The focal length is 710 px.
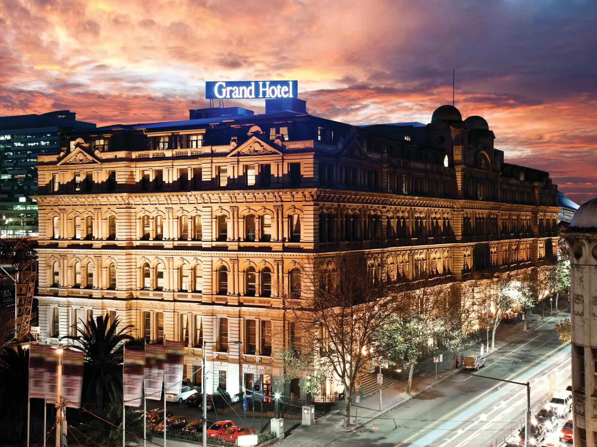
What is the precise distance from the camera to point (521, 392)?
2909 inches

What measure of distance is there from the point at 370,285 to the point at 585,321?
4573cm

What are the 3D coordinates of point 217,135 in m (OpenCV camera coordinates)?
(-8.57, -9.37, 75.95)

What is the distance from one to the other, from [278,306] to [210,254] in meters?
9.56

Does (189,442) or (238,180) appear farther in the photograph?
(238,180)

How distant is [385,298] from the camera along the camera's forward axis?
256 ft

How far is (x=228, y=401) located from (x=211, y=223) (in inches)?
711

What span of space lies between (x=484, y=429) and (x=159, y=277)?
37.4m

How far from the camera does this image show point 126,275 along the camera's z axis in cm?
7793

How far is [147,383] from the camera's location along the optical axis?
4823cm

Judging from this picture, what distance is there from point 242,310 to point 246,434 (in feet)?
57.6

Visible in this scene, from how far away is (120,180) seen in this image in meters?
78.6

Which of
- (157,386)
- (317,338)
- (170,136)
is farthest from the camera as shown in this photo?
(170,136)

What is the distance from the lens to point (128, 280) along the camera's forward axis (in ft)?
256

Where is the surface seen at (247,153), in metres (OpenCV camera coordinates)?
(-5.19, -7.02, 71.93)

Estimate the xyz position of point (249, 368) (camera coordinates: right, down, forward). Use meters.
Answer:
(-4.83, 14.34, 70.69)

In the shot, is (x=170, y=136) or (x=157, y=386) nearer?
(x=157, y=386)

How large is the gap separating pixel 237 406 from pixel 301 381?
21.4 ft

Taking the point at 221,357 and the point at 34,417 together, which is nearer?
the point at 34,417

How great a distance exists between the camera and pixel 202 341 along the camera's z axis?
74.7 metres

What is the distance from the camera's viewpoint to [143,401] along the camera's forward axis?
6035cm

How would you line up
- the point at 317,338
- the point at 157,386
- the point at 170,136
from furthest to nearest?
1. the point at 170,136
2. the point at 317,338
3. the point at 157,386

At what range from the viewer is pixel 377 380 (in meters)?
74.9
